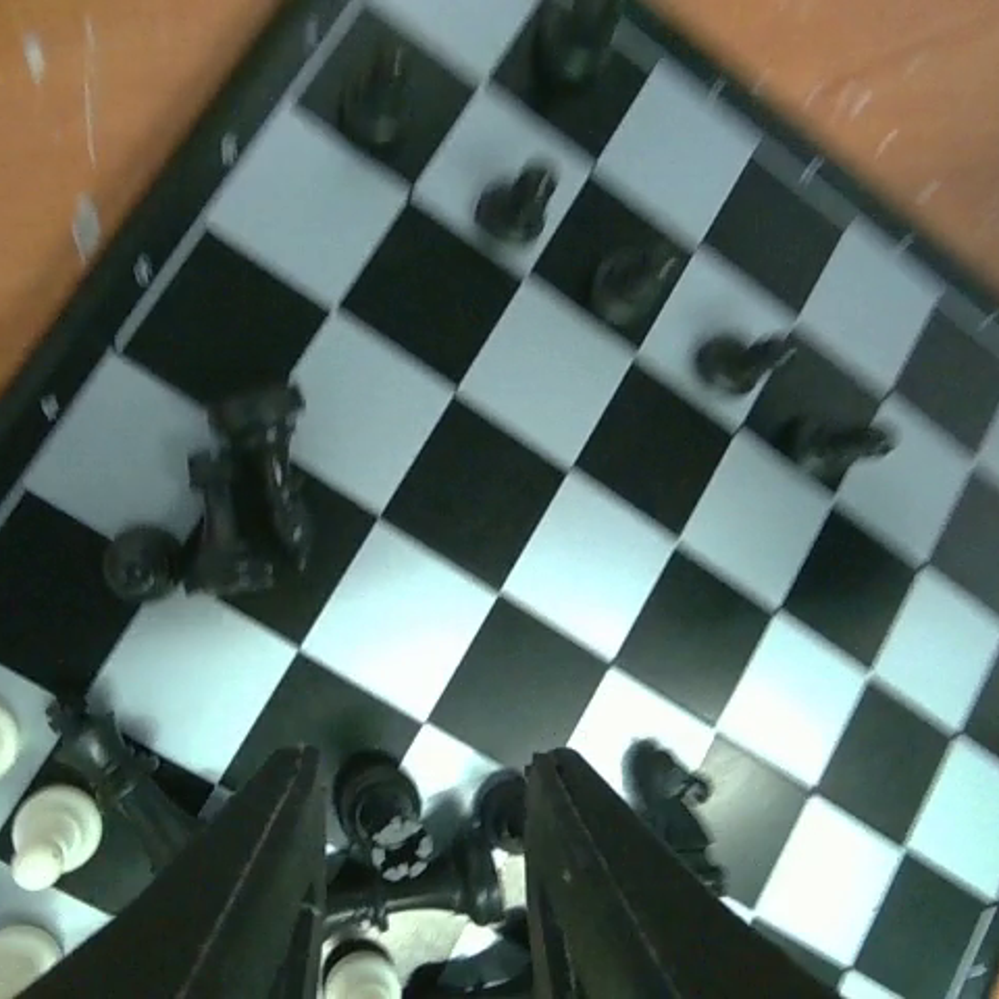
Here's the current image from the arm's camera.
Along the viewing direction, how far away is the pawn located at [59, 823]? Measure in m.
Looks like 0.150 m.

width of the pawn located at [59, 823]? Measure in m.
Best guess: 0.015 m.

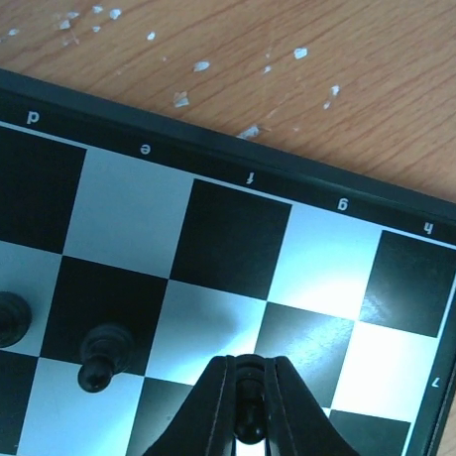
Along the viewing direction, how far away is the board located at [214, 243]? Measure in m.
Looks like 0.119 m.

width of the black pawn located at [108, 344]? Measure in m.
Best guess: 0.013 m.

